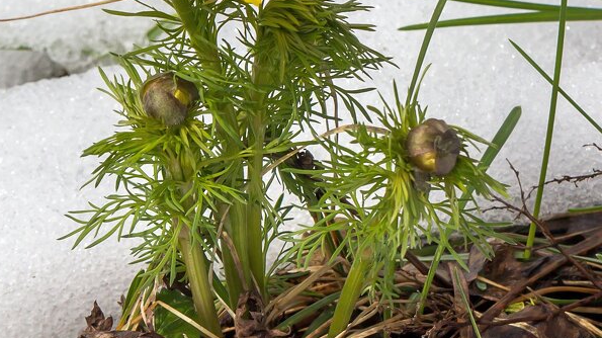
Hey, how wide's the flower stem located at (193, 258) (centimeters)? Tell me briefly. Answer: Probably around 0.5 centimetres.
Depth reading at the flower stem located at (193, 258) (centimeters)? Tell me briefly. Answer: 31.9 centimetres from the camera.
